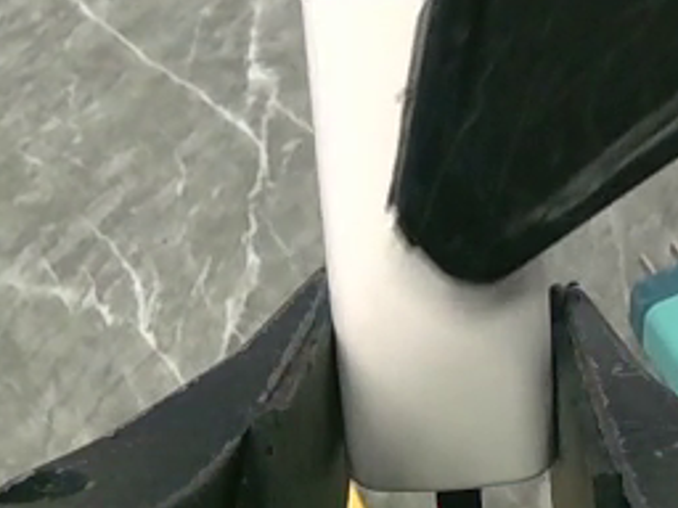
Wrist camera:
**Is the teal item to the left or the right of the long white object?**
Right

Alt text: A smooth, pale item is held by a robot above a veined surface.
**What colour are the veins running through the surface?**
White

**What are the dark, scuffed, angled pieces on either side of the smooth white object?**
The gripper's jaws

**Compare the depth of the point @ [443, 392] and the bench @ [3, 149]. Which is farther?**
The bench

